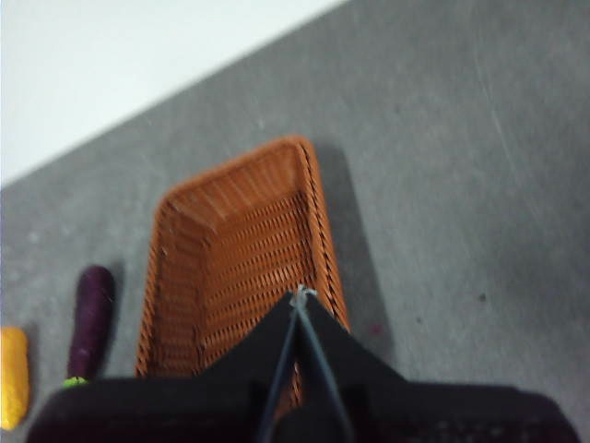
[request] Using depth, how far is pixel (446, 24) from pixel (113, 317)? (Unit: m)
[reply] They're about 0.533 m apart.
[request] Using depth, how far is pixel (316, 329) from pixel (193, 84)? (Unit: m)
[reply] They're about 0.673 m apart.
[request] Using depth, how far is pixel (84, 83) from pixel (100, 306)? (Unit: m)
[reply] They're about 0.392 m apart.
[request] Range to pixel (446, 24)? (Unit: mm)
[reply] Maybe 510 mm.
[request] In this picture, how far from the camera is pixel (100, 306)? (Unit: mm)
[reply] Looks like 472 mm.
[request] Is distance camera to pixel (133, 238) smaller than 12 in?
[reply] Nope
